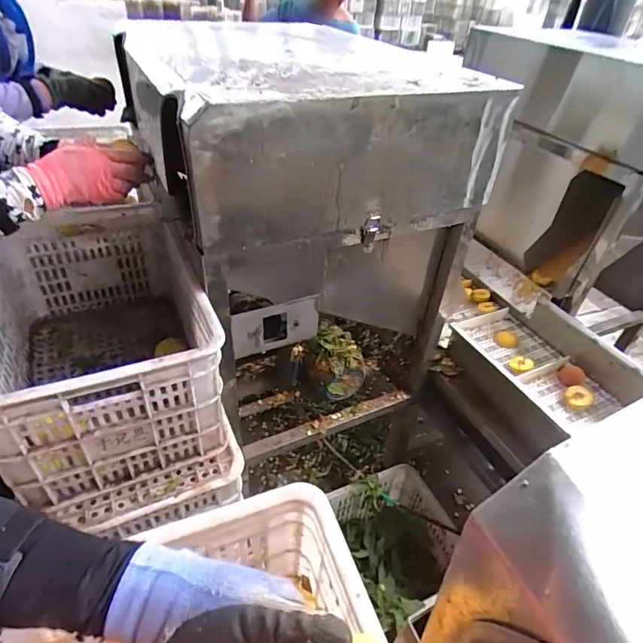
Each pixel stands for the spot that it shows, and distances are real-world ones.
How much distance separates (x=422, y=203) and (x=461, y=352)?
59.2 centimetres

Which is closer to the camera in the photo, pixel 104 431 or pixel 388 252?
pixel 104 431

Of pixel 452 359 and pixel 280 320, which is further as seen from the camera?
pixel 452 359

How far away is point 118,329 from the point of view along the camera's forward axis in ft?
3.401

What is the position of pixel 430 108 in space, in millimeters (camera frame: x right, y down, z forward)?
(183, -357, 731)

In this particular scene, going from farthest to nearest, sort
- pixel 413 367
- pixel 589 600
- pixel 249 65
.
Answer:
pixel 413 367
pixel 249 65
pixel 589 600

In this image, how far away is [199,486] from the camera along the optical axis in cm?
77.9

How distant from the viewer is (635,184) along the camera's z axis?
1.207m

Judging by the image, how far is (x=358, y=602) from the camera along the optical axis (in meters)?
0.401

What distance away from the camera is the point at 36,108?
3.153ft

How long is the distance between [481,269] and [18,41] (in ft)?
5.052

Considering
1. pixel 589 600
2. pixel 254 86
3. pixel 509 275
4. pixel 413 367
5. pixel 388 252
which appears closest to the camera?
pixel 589 600

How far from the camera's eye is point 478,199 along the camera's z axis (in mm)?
928

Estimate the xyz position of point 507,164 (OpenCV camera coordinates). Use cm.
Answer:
(76.7, -64.6, 179.1)

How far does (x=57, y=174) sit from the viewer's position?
62.8 centimetres

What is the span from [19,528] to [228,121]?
0.497 m

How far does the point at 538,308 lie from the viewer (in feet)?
4.778

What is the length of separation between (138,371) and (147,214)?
1.582ft

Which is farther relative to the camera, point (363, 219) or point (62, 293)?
point (62, 293)

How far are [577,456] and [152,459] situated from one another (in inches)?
28.87

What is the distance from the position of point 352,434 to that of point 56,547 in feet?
4.973

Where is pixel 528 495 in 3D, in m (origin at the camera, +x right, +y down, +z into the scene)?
(0.085, 0.071, 0.178)

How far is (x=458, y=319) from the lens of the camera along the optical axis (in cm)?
157.7
